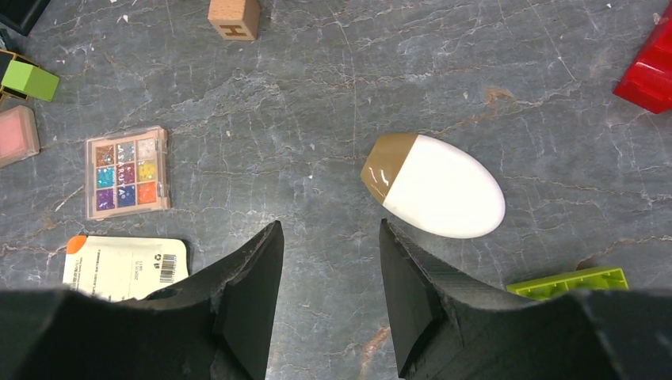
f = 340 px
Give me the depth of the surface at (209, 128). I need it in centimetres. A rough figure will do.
29
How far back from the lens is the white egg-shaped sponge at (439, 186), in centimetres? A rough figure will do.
23
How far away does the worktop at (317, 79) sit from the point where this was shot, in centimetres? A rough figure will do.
28
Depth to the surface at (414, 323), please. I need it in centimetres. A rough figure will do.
9
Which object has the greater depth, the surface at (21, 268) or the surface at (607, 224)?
surface at (21, 268)
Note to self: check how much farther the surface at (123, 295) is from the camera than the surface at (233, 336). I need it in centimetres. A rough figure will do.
20
